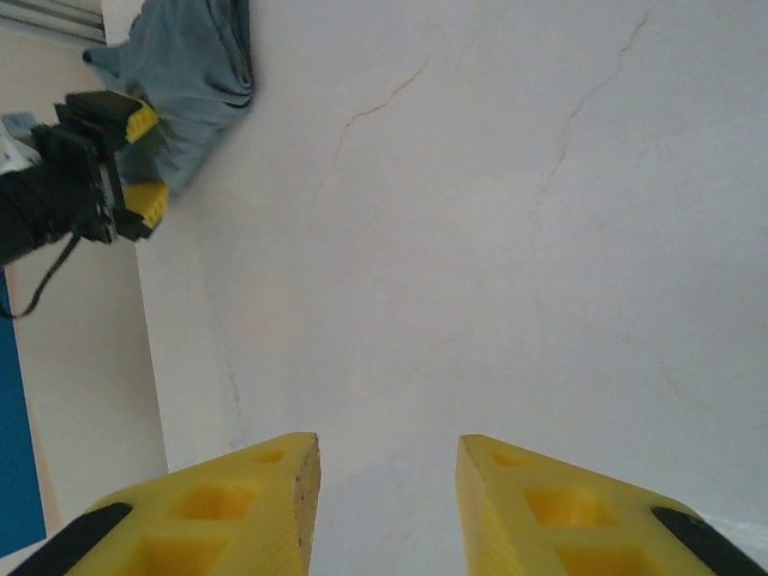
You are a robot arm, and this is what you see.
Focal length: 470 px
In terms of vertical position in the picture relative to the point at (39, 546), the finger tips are further up.
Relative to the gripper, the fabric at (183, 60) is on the left.
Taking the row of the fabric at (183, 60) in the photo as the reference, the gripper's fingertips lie below it.
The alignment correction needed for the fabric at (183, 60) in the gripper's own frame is 17.0 centimeters to the left and 6.6 centimeters up.
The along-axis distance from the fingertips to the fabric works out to 36.1 centimeters.
